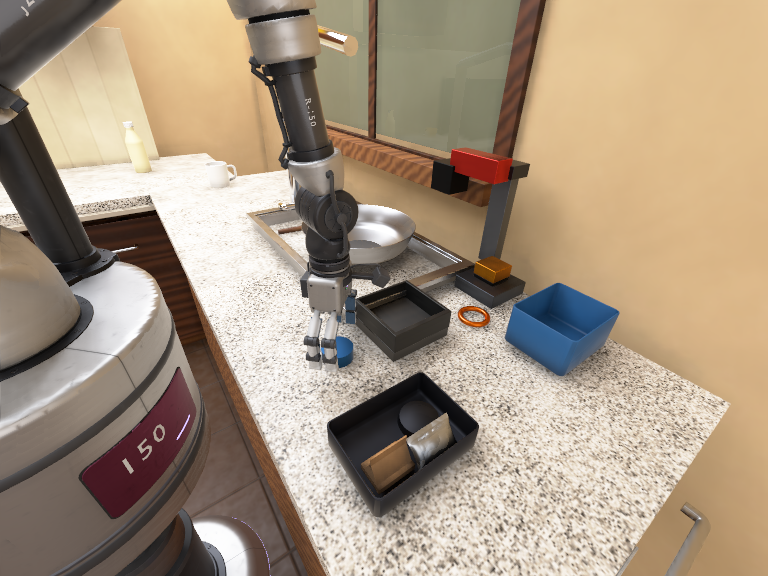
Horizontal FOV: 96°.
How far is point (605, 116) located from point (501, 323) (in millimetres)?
469

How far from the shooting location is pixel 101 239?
1476 millimetres

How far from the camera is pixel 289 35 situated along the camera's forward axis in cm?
35.0

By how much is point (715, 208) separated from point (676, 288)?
6.40 inches

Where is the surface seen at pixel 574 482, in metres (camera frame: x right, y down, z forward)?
(0.258, 0.263, 0.472)

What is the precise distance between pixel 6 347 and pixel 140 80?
2167 mm

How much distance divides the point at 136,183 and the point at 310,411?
1.533 m

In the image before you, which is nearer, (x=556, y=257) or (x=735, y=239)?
(x=735, y=239)

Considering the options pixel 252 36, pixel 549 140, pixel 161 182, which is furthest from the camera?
pixel 161 182

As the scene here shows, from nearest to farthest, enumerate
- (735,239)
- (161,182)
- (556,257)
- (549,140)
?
(735,239), (549,140), (556,257), (161,182)

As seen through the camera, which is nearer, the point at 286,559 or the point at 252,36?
the point at 252,36

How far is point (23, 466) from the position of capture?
0.288 meters

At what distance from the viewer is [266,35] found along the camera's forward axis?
0.348m

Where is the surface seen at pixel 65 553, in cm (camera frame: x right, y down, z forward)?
(-31.6, 26.3, 34.5)

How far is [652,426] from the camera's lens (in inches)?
21.65

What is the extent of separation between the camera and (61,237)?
0.434 meters

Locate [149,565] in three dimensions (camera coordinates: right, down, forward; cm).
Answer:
(-38.1, 45.1, 56.6)

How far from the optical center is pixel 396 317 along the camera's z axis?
73.1 cm

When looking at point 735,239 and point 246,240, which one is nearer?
point 735,239

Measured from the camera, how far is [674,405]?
1.923ft

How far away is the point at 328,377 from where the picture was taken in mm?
617

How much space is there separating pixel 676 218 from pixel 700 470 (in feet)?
1.812

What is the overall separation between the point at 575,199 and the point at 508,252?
0.236m
